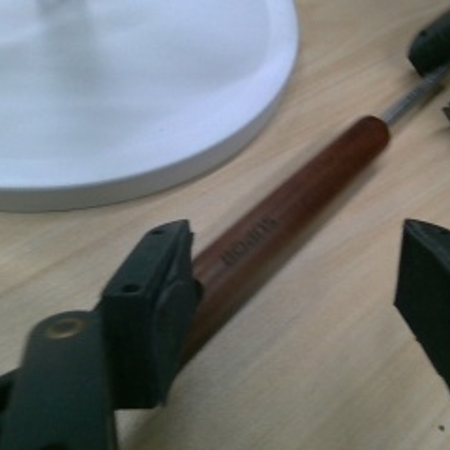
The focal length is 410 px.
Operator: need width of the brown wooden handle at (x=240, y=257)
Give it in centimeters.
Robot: The width across the brown wooden handle at (x=240, y=257) works out to 1.8 cm.
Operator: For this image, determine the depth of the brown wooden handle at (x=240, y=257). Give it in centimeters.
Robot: The camera's distance to the brown wooden handle at (x=240, y=257) comes out to 12.3 cm.
